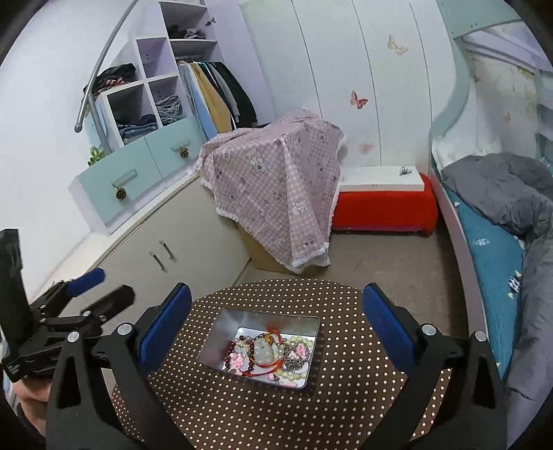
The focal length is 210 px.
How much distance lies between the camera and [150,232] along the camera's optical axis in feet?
2.538

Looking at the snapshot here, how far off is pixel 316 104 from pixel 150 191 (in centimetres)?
117.5

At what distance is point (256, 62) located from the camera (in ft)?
3.817

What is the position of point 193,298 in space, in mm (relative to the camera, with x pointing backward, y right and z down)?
(-985, -414, 368)

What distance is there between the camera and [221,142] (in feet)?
3.460

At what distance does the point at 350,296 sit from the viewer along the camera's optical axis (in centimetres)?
31.4

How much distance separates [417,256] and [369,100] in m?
1.049

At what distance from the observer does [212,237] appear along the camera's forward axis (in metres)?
1.103

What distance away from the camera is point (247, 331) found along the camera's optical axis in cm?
30.8

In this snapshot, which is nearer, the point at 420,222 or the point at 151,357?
the point at 151,357

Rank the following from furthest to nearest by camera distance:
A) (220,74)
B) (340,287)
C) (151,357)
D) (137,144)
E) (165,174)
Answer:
(220,74)
(165,174)
(137,144)
(340,287)
(151,357)

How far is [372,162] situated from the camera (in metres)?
1.390

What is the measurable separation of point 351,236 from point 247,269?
0.752 m

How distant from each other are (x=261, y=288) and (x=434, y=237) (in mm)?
1371

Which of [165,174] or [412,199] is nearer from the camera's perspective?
[165,174]

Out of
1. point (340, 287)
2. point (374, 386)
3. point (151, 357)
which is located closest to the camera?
point (151, 357)

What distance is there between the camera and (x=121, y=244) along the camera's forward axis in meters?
0.651

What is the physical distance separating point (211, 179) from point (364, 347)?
98.7 centimetres

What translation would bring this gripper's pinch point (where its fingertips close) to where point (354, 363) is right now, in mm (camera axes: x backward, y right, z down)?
(-97, 103, 145)

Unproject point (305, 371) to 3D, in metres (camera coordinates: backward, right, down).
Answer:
(-0.235, 0.039, 0.194)

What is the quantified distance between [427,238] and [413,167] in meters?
0.504

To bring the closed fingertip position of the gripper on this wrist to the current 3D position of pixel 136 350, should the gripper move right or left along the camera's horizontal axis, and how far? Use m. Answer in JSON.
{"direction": "left", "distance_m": 0.053}

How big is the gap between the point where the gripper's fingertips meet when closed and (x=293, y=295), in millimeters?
242

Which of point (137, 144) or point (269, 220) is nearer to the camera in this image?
point (137, 144)

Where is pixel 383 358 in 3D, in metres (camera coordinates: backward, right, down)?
(-0.217, 0.143, 0.175)

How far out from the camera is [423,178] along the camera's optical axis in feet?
3.902

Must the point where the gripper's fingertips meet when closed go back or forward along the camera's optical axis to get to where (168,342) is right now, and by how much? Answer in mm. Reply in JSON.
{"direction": "back", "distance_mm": 51}
